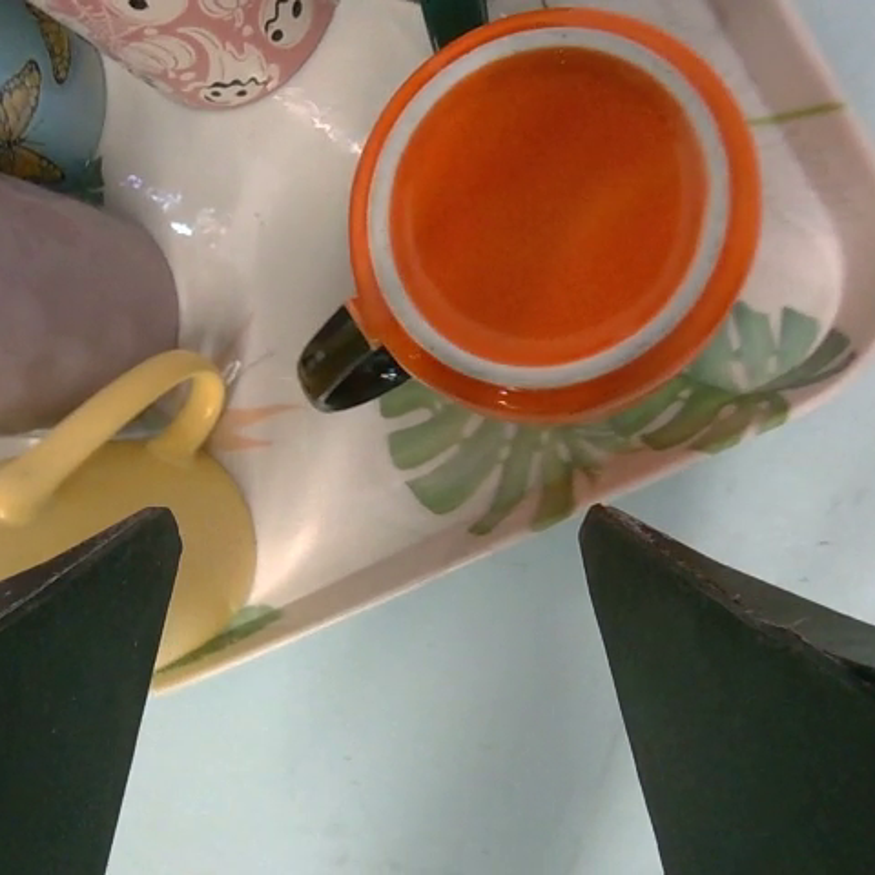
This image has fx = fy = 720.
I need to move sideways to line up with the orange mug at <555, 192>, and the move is three centimetres right.
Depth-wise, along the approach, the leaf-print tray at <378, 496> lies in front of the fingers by six centimetres.
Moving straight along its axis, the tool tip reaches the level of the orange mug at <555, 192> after five centimetres.
